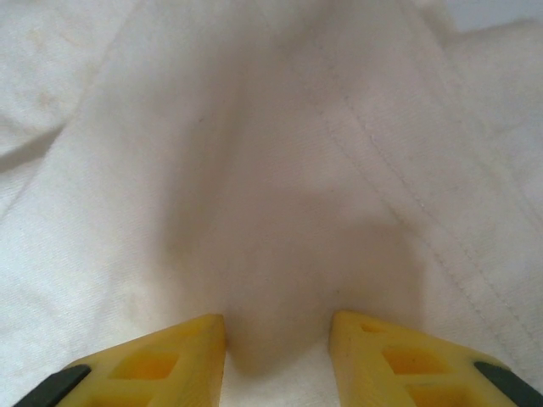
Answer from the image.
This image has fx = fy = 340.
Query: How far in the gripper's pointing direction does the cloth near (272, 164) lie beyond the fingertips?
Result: Still 21 millimeters.
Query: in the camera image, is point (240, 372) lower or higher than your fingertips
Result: In the camera image, point (240, 372) appears lower than the fingertips.
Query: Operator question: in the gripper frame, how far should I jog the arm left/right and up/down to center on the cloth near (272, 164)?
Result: It's 2 millimeters left and 41 millimeters up.
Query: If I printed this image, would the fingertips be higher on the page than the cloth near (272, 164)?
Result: No.
